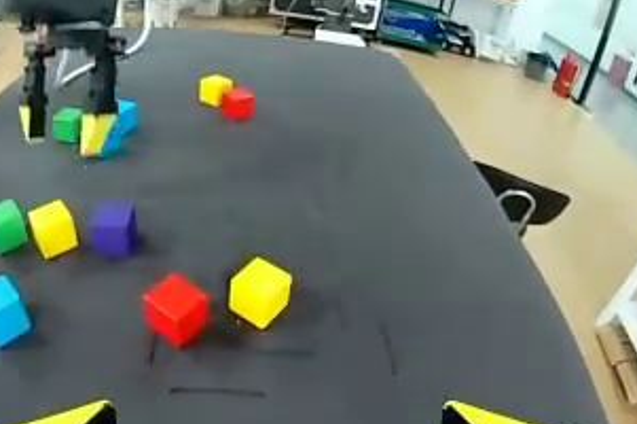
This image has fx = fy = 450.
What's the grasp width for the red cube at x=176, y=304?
Best guess: 4.3 centimetres.

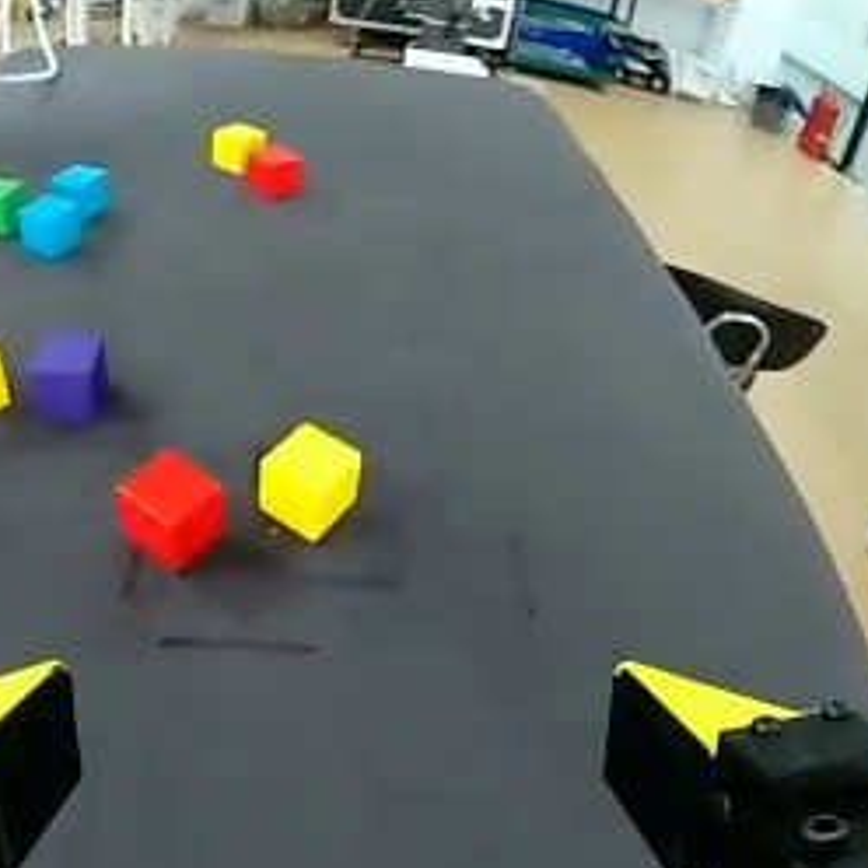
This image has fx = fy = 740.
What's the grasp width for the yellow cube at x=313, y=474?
Best guess: 3.8 centimetres.

